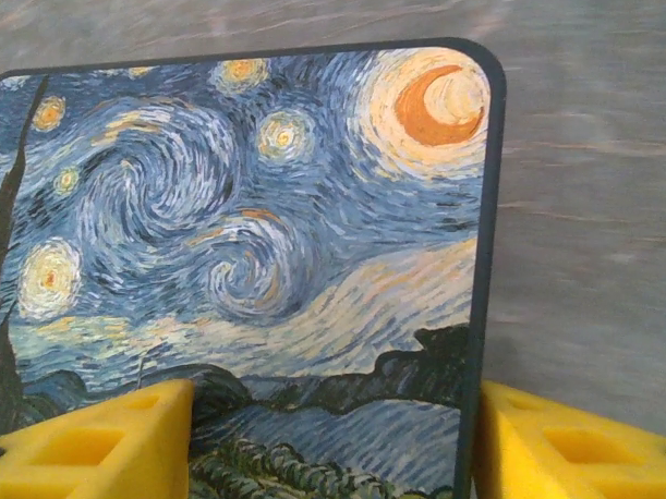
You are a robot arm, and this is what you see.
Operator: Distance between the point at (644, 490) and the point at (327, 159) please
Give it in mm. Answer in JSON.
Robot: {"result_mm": 79}
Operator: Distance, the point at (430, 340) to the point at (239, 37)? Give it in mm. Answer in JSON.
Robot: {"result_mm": 201}
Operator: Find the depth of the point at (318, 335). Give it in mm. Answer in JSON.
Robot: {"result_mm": 89}
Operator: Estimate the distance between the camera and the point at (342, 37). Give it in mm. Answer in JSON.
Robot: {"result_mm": 200}
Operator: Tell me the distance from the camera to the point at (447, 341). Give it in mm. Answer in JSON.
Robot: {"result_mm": 81}
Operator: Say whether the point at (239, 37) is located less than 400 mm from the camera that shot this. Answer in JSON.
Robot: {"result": true}
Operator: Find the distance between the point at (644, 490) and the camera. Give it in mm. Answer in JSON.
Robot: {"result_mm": 59}
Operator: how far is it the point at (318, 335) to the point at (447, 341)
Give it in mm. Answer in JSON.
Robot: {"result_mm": 26}
